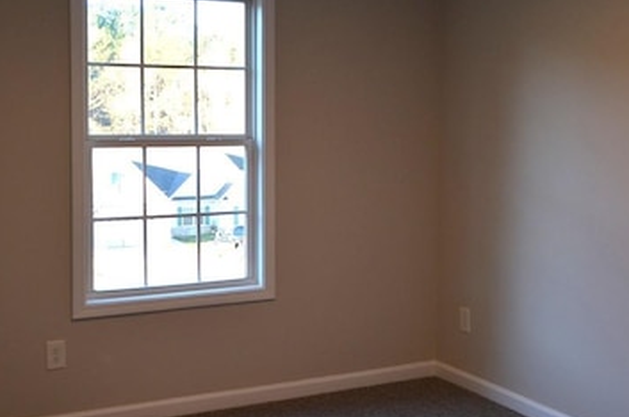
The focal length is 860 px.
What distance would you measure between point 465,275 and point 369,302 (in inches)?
20.9

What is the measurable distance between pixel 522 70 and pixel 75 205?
2.19 m

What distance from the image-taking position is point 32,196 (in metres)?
3.84

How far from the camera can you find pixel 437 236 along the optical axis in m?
4.78

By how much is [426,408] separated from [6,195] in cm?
222

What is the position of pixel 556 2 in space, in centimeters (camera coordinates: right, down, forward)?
(111, -94, 386)

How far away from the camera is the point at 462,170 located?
4570 millimetres

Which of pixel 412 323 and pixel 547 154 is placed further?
pixel 412 323

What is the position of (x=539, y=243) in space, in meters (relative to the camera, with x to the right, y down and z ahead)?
(1.06, 0.16, 4.06)

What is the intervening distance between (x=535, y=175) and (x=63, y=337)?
230 centimetres

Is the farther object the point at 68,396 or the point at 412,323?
the point at 412,323

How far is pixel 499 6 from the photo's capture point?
422 cm

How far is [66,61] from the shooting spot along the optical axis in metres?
3.85

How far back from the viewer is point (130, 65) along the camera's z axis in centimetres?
404

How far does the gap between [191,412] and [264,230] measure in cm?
94

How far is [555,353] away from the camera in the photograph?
401 centimetres

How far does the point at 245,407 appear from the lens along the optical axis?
431 cm

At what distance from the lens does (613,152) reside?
142 inches

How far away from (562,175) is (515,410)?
1186 millimetres

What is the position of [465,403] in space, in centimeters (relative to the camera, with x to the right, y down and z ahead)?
(76, 97, 436)
